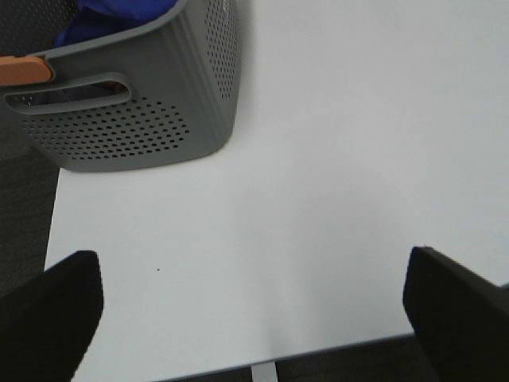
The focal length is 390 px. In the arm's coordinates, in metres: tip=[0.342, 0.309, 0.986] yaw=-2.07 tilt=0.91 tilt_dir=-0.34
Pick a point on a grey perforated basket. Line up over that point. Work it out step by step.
Grey perforated basket: at (143, 120)
Spot straight below the gripper: (308, 360)
Error right in the image ≈ -0.143 m
Error up in the image ≈ 0.212 m
Image right, in the arm's axes = (cos(yaw), sin(yaw)) = (cos(-2.07), sin(-2.07)) = (-0.479, -0.878)
Image up, in the arm's axes = (-sin(yaw), cos(yaw)) = (0.878, -0.479)
Move = error right * image right + error up * image up = -0.143 * (-0.479, -0.878) + 0.212 * (0.878, -0.479) = (0.255, 0.024) m
New position = tip + move = (0.342, 0.309) + (0.255, 0.024) = (0.597, 0.333) m
Length of the move = sqrt(0.255^2 + 0.024^2) = 0.256 m
Already lined up (within 0.02 m)? 0.256 >= 0.02, so no
